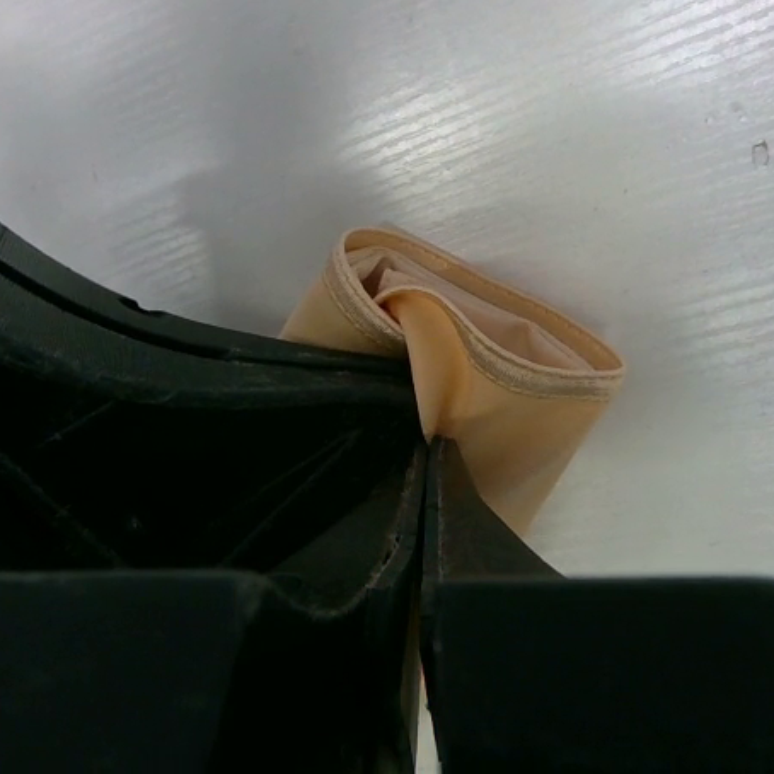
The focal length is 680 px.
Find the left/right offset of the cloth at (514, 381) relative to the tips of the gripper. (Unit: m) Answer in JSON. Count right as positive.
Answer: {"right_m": 0.018}
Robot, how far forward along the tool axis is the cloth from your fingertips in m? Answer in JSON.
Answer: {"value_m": 0.009}
